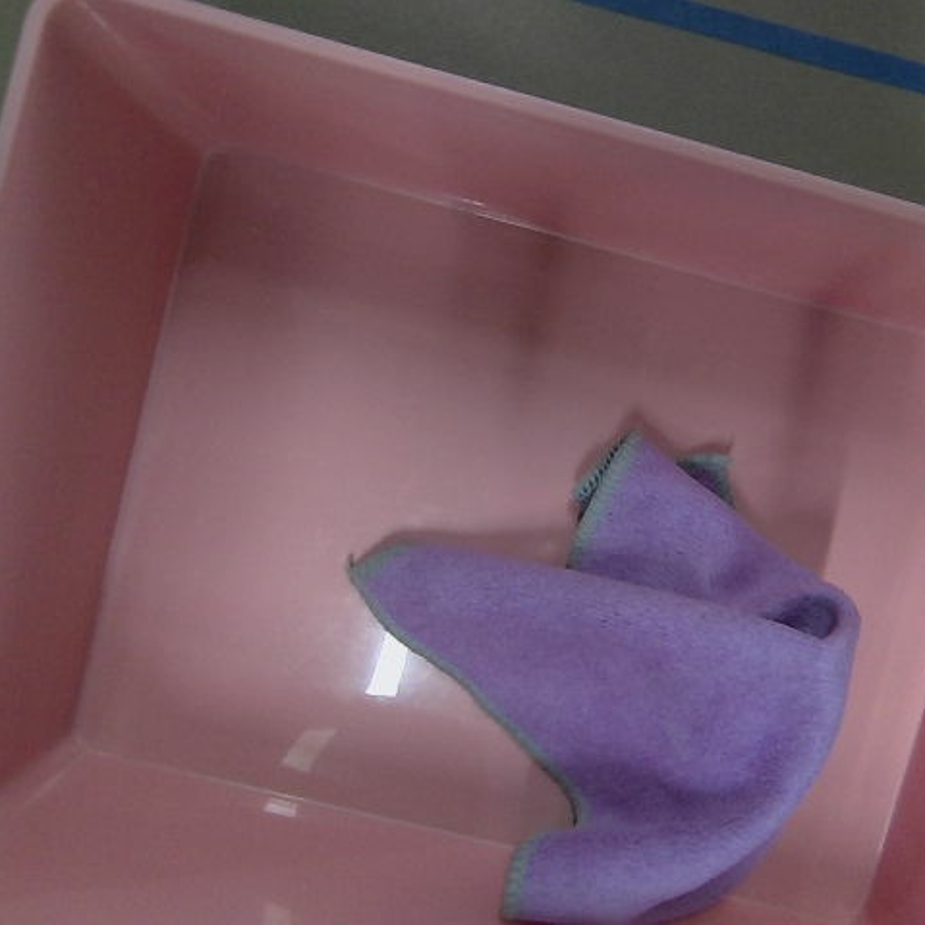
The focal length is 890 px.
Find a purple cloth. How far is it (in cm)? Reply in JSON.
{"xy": [667, 672], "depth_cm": 28.3}
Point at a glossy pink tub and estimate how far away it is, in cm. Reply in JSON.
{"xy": [308, 298], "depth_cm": 31.1}
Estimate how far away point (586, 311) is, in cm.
31.5
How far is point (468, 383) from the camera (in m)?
0.315
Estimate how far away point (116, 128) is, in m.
0.250
